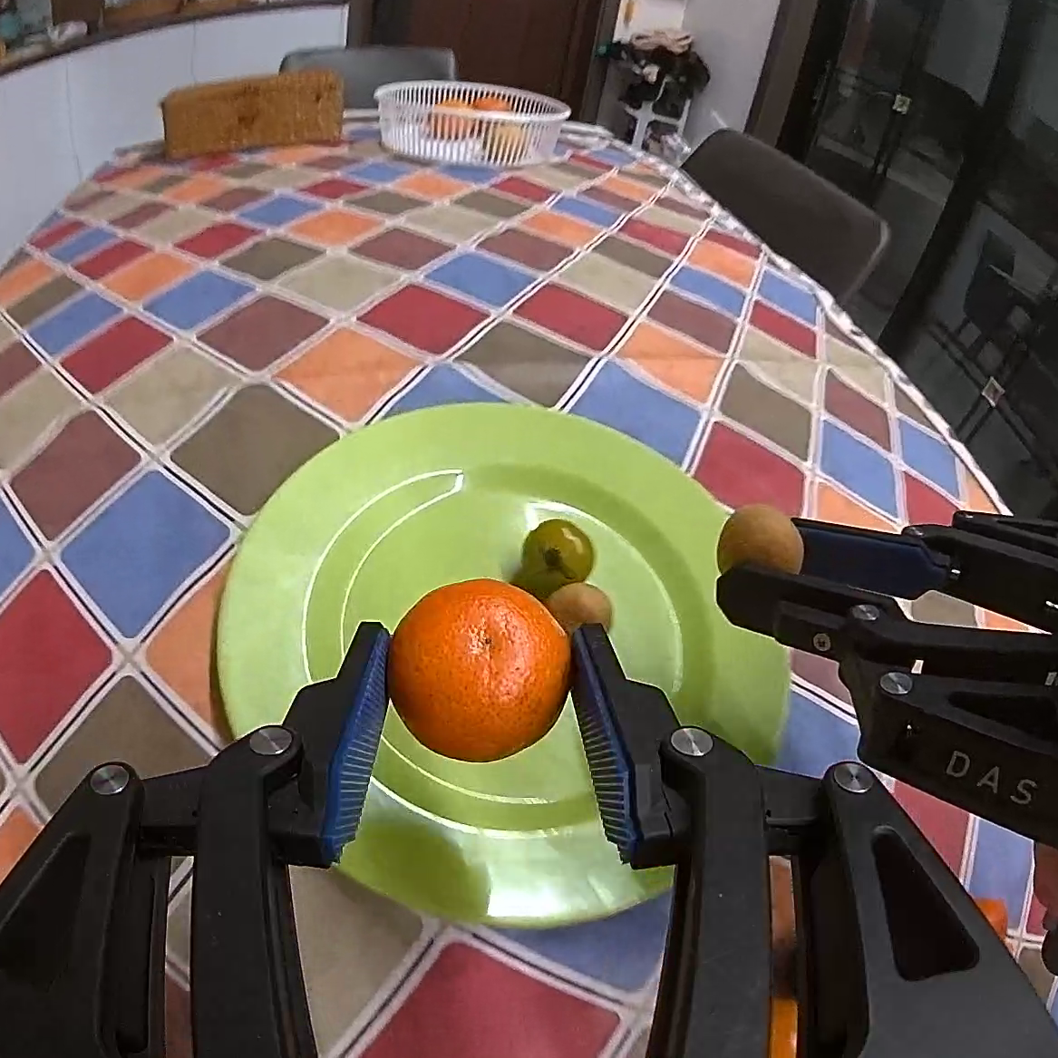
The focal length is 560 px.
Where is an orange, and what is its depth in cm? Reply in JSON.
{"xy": [478, 655], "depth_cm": 10.0}
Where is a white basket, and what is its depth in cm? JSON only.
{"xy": [422, 131], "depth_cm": 57.4}
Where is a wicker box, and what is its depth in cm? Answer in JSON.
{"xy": [296, 106], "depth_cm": 58.1}
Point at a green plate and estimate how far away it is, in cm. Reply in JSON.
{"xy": [418, 503], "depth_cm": 24.0}
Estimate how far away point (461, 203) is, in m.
0.502
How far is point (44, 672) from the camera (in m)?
0.170
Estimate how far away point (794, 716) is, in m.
0.198
